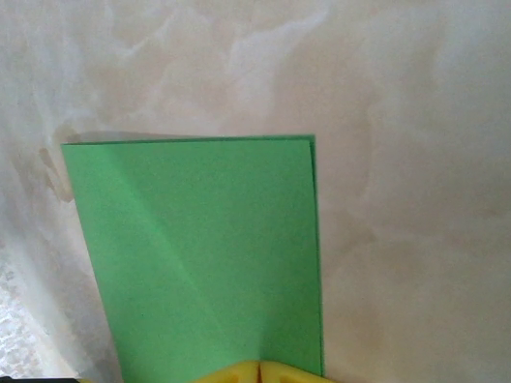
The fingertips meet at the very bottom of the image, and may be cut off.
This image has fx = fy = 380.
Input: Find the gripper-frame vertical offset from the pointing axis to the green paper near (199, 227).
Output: 35 mm up.
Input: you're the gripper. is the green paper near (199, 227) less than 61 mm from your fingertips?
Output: Yep.
